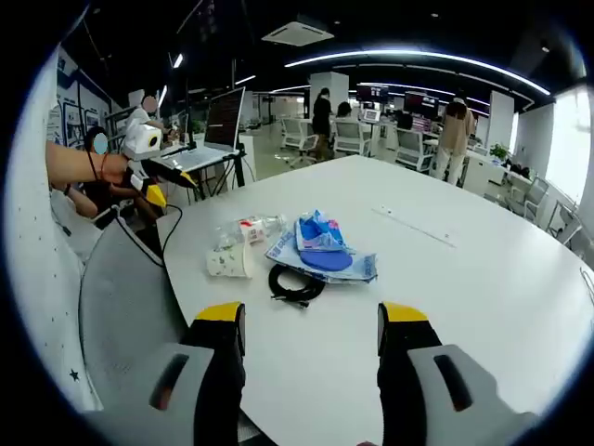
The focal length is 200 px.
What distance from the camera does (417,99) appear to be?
247.2cm

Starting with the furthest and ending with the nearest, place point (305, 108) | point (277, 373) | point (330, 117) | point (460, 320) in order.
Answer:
point (305, 108) > point (330, 117) > point (460, 320) > point (277, 373)

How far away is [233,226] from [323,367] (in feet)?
1.13

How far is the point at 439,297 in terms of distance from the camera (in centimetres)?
29.7

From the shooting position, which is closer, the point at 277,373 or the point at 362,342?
the point at 277,373

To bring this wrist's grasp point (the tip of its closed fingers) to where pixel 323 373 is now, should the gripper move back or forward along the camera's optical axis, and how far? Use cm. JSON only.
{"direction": "forward", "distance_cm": 7.7}

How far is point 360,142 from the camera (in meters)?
2.79

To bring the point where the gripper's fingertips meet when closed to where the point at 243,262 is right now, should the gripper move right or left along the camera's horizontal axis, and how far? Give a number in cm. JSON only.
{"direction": "left", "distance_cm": 12.4}

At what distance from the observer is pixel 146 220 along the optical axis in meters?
1.32

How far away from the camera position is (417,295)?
0.31 metres

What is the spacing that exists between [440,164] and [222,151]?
9.032ft

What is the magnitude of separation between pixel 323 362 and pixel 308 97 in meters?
6.46

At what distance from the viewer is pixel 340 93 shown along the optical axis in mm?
4910

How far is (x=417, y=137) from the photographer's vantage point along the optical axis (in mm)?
2184

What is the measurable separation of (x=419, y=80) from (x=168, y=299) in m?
6.63

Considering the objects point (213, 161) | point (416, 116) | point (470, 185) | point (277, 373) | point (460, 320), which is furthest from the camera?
point (416, 116)

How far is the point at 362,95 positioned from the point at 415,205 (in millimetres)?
3435

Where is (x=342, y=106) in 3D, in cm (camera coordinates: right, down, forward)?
(51.7, -165.7, 257.2)

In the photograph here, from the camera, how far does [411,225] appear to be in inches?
20.42

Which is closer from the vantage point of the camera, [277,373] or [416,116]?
[277,373]

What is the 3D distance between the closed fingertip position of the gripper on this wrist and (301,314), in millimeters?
198

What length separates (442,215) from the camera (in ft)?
1.87

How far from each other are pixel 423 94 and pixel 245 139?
2918mm

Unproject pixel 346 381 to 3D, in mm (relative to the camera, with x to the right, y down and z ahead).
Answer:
(53, 223, 191)

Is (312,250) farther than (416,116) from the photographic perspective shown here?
No

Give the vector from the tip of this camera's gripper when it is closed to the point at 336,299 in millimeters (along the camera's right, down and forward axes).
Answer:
(40, 90, 193)

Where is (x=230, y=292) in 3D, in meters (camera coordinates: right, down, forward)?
(-0.143, 0.140, 0.326)
